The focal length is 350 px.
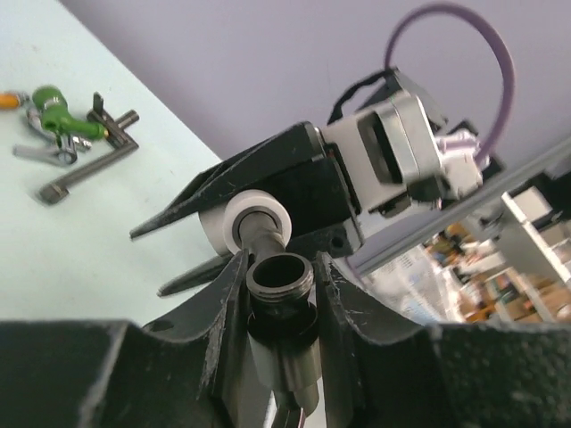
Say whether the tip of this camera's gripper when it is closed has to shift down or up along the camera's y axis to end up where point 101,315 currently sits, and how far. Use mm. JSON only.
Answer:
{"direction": "down", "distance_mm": 95}

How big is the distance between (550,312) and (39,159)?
4300 mm

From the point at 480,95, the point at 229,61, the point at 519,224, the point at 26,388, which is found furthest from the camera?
the point at 519,224

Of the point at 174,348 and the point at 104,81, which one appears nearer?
the point at 174,348

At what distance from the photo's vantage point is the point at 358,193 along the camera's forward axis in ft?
0.726

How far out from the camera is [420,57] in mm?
680

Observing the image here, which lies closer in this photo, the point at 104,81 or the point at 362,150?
the point at 362,150

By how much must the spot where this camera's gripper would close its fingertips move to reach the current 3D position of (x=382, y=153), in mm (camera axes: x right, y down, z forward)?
(57, -55, 55)

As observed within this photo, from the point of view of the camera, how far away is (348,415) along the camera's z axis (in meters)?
0.070

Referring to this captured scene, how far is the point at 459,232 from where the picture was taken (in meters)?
1.337

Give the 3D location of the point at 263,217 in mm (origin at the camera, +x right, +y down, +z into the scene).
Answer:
(-13, 0, 188)

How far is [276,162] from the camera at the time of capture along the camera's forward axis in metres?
0.206

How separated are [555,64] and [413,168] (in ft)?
2.222

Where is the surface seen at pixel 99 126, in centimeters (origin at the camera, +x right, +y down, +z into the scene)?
(-29.0, -13.9, 53.1)

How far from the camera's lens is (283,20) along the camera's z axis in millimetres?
693

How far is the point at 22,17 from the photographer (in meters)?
0.585

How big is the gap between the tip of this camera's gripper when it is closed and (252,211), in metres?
0.050

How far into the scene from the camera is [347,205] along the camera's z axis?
21.1cm

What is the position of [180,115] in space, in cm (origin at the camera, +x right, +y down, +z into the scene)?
(-25.6, -24.0, 82.5)

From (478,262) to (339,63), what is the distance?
41.36 inches

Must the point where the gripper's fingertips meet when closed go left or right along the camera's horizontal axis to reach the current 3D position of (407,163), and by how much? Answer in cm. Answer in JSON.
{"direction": "right", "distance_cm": 6.5}

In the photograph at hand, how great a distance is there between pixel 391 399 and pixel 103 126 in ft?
2.003

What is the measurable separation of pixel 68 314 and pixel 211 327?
38.2 cm

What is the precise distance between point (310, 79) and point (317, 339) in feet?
2.306

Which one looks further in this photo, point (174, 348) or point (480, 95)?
point (480, 95)

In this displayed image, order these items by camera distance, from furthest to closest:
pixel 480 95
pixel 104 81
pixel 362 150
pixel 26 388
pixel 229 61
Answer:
1. pixel 229 61
2. pixel 480 95
3. pixel 104 81
4. pixel 362 150
5. pixel 26 388

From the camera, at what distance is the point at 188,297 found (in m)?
0.502
